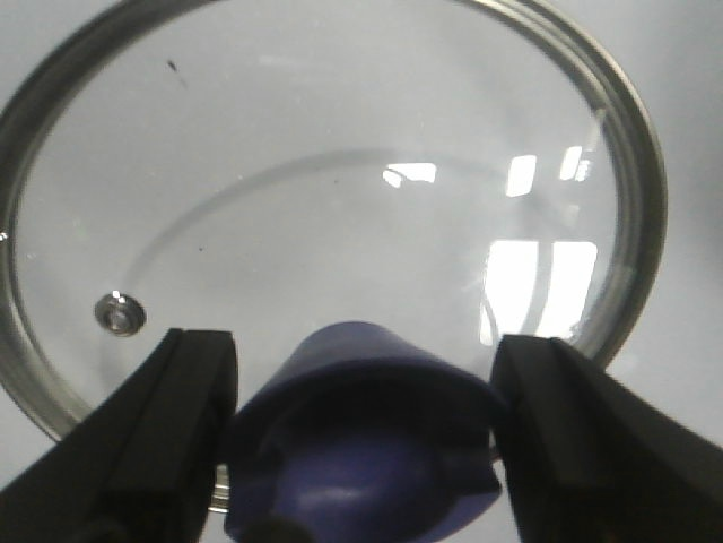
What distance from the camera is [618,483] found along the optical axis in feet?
0.25

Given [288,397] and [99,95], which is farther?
[99,95]

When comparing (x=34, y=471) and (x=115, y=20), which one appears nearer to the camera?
(x=34, y=471)

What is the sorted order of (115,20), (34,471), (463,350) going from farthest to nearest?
(463,350) → (115,20) → (34,471)

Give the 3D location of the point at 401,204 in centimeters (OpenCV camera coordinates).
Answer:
(1.3, -1.4, 18.9)

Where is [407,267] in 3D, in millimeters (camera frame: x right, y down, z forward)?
(16, 7, 194)

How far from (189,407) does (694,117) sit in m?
0.19

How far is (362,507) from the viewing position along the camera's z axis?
99mm

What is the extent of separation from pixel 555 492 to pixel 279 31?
150 millimetres

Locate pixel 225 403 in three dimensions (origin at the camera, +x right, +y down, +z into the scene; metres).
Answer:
(-0.025, 0.028, 0.100)

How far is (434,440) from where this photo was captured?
10.0 cm

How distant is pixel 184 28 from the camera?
17.2 cm

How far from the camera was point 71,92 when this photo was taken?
17.3 centimetres

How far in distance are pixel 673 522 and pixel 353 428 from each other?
0.05 meters

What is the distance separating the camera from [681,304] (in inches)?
7.98

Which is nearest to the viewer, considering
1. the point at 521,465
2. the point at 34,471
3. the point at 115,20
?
the point at 34,471

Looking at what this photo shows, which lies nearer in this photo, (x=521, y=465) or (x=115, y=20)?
(x=521, y=465)

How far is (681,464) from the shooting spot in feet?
0.23

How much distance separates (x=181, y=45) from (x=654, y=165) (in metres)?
0.16

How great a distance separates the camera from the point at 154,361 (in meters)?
0.10

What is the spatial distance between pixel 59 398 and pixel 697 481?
0.617 ft

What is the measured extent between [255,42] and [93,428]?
0.430ft

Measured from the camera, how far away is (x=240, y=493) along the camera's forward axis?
10.0 centimetres
